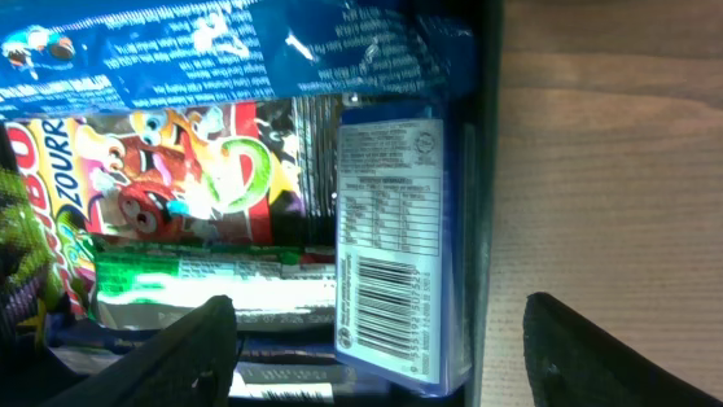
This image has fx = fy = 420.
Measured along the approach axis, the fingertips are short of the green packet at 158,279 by 4.7 cm.
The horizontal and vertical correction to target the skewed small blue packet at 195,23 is 4.2 cm left and 6.2 cm up.
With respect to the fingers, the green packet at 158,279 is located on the left.
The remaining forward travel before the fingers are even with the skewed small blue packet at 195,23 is 3.2 cm.
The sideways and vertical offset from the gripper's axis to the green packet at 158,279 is 7.6 cm left and 2.4 cm down.
